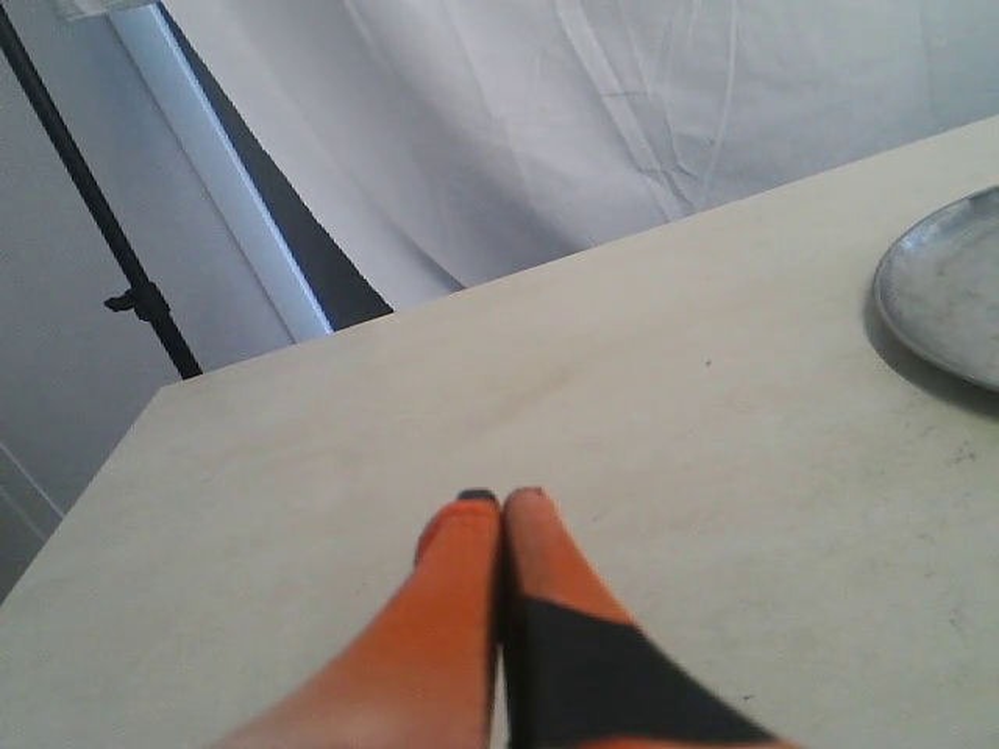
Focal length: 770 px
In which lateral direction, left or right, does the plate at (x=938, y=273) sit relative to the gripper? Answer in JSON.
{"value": "right"}

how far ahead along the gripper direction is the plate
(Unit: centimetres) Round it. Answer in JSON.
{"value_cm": 35}

